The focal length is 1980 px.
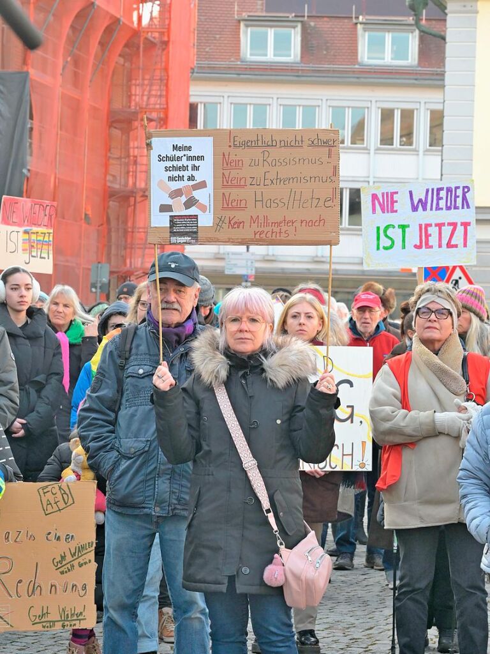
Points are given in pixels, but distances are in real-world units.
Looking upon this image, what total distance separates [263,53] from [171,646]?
67235 millimetres

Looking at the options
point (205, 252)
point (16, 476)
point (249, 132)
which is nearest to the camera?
point (249, 132)

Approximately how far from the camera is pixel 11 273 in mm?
13010

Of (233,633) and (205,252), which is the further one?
(205,252)

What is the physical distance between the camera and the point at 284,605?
302 inches

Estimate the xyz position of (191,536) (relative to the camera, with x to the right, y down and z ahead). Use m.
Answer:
(-0.21, 0.82, 7.73)

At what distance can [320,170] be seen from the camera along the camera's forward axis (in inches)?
349

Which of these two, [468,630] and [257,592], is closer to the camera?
[257,592]

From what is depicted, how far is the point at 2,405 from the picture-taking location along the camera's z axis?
1057cm

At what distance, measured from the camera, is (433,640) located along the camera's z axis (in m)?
11.2

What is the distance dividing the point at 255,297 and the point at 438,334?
6.01 feet

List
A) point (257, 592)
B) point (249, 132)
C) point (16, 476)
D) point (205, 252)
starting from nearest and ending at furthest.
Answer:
point (257, 592)
point (249, 132)
point (16, 476)
point (205, 252)

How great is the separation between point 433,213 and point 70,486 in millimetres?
7730

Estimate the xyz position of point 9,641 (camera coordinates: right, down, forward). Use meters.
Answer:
(-1.32, 1.76, 11.09)

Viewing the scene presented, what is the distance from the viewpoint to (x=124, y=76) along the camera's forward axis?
49.0 m

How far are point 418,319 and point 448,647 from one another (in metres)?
2.06

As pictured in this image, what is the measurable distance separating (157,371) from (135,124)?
41150mm

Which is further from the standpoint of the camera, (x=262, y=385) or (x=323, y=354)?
(x=323, y=354)

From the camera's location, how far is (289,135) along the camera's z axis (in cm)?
893

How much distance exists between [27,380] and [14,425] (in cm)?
47

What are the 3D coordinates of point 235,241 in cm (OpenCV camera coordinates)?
(-4, -38, 878)

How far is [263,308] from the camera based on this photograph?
315 inches

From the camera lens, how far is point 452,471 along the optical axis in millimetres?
9422
